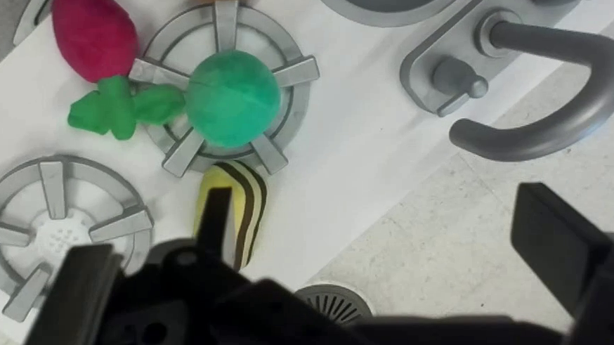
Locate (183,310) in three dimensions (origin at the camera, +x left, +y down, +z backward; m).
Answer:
(0.026, 0.030, -0.111)

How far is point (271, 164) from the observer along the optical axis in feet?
1.283

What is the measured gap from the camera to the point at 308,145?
0.411m

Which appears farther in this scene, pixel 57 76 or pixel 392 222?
pixel 392 222

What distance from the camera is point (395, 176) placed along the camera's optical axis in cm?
43.4

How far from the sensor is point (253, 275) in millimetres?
441

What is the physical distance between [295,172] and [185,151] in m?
0.090

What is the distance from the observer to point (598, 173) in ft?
3.475

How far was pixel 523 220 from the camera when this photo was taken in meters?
0.161

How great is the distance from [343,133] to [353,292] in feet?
2.271

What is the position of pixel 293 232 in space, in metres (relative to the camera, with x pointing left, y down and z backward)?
(0.012, 0.050, -0.434)

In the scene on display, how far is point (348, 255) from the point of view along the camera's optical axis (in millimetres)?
1026

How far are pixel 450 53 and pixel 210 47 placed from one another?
0.180 metres

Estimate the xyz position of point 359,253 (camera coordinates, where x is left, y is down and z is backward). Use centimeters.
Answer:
(-10.2, 15.9, -102.8)

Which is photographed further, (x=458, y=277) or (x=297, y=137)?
(x=458, y=277)

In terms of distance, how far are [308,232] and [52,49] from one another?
0.794ft

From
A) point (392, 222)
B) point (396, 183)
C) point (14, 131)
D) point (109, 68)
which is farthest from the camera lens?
point (392, 222)

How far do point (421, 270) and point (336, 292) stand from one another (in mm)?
182

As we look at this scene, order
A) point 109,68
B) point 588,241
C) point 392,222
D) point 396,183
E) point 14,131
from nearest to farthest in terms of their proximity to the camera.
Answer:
point 588,241 → point 109,68 → point 14,131 → point 396,183 → point 392,222

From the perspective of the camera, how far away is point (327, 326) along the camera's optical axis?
0.291 ft

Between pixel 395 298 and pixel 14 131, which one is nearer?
pixel 14 131

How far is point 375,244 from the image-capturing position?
102.5cm

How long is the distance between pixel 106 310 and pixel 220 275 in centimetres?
2.4
